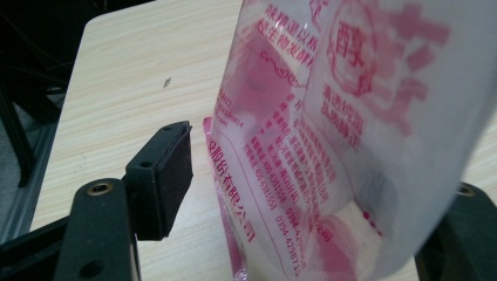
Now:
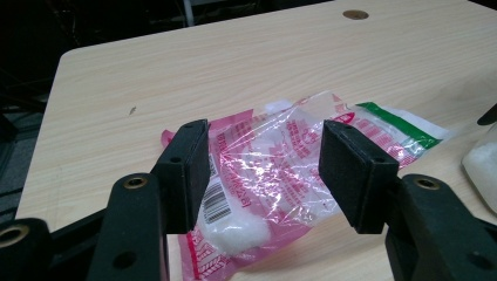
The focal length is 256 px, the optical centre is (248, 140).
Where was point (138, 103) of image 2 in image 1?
[174, 73]
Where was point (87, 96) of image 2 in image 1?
[113, 68]
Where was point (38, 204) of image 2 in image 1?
[58, 203]
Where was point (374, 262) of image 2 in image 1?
out of view
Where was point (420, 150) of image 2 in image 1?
out of view
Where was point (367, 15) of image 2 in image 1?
out of view
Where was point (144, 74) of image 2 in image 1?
[179, 38]
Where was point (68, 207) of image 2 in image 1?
hidden
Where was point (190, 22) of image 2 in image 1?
out of view
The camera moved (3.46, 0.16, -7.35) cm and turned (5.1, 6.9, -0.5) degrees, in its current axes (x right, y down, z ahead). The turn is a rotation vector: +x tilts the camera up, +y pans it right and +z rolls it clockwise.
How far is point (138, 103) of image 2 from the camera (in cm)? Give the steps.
Same point in image 1: (174, 73)
Lens distortion: small
Corrected for the turn = (174, 73) rotated by (-5.1, -6.9, 0.5) degrees = (142, 94)
Parallax in y = 94 − 103 = -9 px, too small to triangulate
Depth ≈ 33.7 cm
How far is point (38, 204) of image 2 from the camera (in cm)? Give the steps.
Same point in image 1: (58, 203)
Lens distortion: small
Corrected for the turn = (58, 203) rotated by (-5.1, -6.9, 0.5) degrees = (-2, 234)
Parallax in x = -2 − 38 = -40 px
Pixels from centre = -2 − 248 = -250 px
Depth = (focal length × move right − pixels from centre × move ahead) ÷ parallax = (256 × 3.46 − (-250) × (-7.35)) ÷ (-40) = (885.76 − 1837.5) ÷ (-40) = -951.74 ÷ (-40) = 23.8 cm
